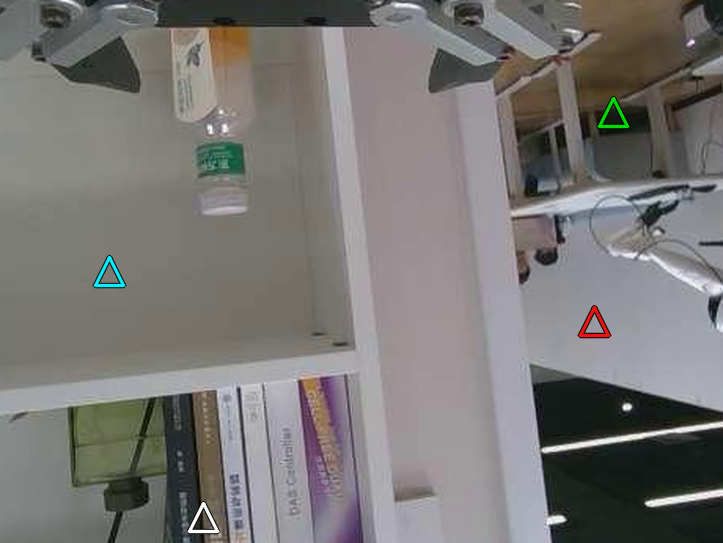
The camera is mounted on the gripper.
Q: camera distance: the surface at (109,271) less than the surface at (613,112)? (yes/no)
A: Yes.
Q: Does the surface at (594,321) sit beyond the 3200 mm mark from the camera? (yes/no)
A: Yes.
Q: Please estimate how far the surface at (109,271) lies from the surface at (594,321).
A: 5476 mm.
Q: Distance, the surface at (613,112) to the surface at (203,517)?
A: 4637 mm.
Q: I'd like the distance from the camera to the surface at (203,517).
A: 527 mm.
